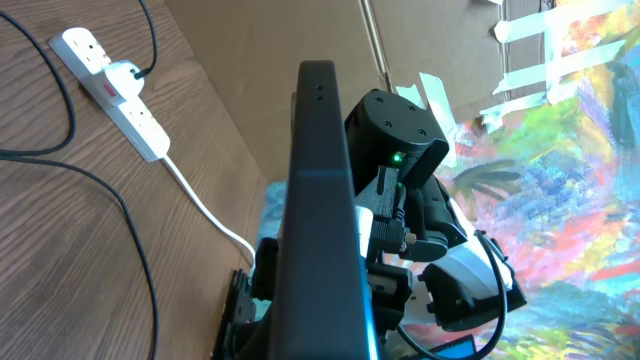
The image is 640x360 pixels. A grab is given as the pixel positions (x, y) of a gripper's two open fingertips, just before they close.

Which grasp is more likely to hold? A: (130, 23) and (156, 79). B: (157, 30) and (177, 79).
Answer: A

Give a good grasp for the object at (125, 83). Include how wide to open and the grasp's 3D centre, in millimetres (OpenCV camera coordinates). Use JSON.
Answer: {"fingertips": [[131, 42], [154, 74]], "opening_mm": 49, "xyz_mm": [-253, -172, 458]}

